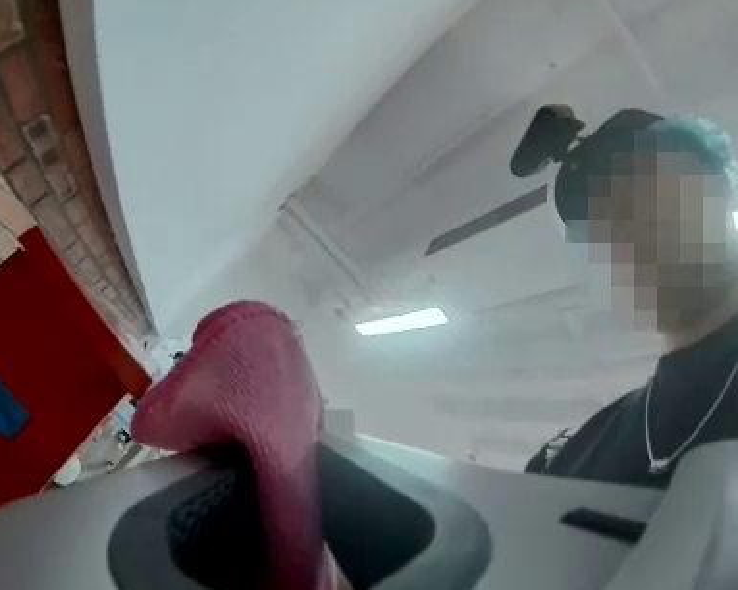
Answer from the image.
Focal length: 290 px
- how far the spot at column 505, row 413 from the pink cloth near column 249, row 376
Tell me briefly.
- About 4.60 m.
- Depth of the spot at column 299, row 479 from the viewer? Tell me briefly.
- The depth is 0.09 m.
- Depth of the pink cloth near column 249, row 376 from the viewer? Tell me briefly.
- 0.09 m or so.
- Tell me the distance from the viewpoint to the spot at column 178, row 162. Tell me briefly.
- It's roughly 0.45 m from the lens.
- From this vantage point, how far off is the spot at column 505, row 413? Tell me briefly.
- Somewhere near 3.92 m.
